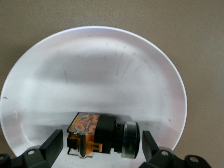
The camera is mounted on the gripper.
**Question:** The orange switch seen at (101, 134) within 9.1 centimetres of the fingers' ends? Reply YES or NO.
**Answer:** YES

